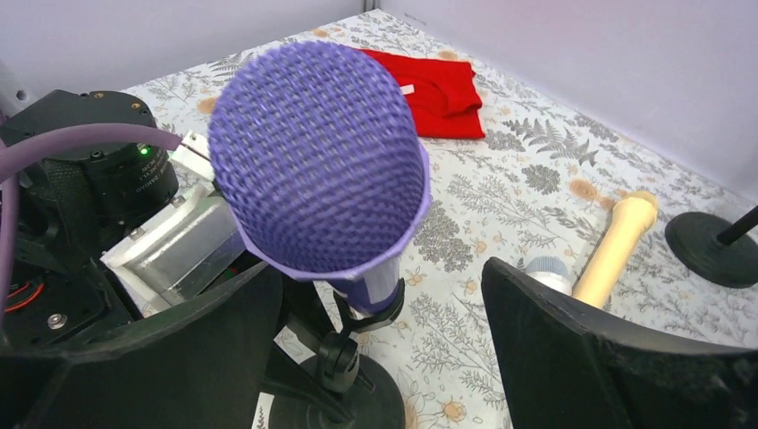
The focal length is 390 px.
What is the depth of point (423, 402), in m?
0.343
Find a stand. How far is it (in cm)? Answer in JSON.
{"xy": [711, 245], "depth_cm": 47.2}
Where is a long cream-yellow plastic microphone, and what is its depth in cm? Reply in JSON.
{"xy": [635, 210], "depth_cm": 46.7}
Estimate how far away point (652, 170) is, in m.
0.592
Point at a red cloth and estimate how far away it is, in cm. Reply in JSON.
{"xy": [443, 100], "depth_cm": 61.5}
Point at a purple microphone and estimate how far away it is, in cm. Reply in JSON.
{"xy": [319, 158], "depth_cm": 7.5}
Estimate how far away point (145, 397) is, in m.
0.065
